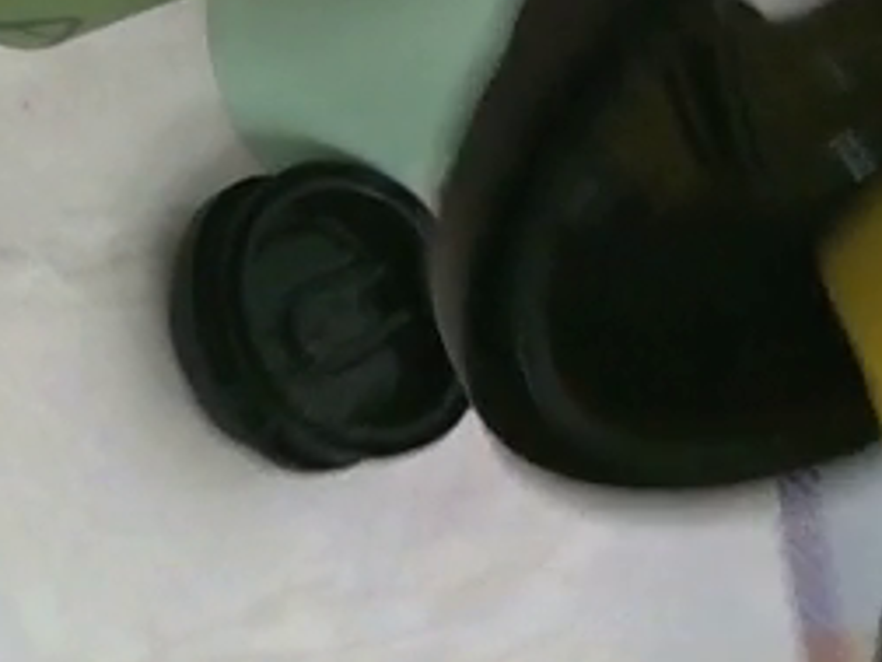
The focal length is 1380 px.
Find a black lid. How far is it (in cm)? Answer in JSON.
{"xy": [313, 355], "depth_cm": 40.2}
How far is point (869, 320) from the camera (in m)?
0.142
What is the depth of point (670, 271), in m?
0.136
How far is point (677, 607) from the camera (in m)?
0.557
